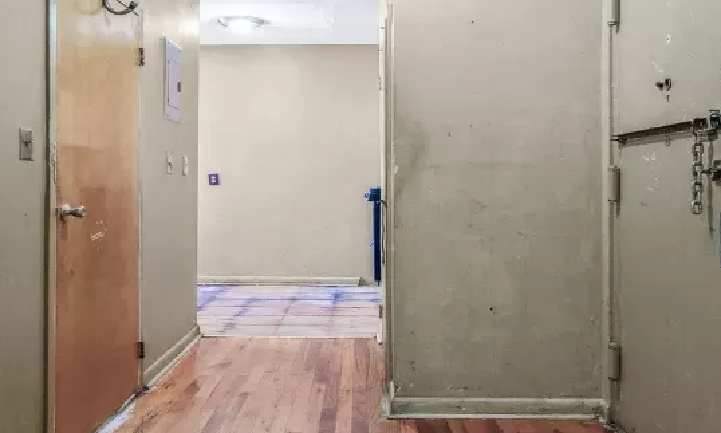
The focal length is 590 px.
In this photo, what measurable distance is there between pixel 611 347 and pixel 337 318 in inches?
93.3

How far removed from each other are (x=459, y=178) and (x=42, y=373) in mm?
1715

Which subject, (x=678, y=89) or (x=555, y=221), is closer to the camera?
(x=678, y=89)

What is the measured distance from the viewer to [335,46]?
19.4 ft

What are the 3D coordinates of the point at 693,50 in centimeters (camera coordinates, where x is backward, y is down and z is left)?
(-174, -49, -99)

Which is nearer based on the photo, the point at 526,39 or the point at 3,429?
the point at 3,429

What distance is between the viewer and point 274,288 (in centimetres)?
568

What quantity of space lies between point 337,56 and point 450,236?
12.7ft

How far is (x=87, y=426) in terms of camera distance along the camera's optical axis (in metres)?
2.29

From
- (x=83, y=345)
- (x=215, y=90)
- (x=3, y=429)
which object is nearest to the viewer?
(x=3, y=429)

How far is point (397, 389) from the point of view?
8.25ft

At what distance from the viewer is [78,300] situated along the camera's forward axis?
222 cm

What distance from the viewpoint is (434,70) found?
2.44 metres

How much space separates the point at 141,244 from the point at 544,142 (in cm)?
191

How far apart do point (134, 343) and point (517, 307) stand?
1.75m

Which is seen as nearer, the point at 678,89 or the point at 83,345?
the point at 678,89

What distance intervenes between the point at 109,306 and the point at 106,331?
0.34ft

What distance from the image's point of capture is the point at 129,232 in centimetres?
266

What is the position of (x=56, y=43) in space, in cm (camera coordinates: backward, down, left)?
(-200, -61, 107)

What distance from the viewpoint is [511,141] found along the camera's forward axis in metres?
2.46

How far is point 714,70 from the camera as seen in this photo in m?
1.64

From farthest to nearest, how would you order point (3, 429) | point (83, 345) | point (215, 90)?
point (215, 90) → point (83, 345) → point (3, 429)

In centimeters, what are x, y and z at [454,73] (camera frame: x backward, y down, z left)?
(-244, -60, -39)
